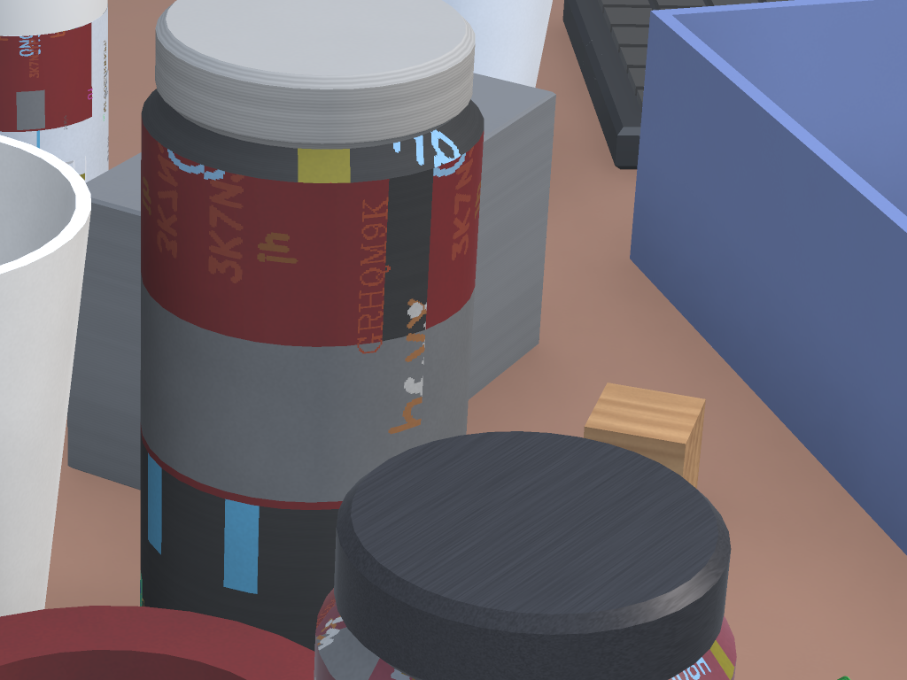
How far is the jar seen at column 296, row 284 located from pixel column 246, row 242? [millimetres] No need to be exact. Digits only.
13
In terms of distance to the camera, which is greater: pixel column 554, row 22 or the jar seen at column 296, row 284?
pixel column 554, row 22
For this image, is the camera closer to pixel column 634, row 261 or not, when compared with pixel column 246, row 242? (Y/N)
N
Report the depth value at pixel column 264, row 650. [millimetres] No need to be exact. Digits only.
542
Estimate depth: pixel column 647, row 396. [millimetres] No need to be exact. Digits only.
696
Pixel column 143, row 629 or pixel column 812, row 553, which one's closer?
pixel column 143, row 629
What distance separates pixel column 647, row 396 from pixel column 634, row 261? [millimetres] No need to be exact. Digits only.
133
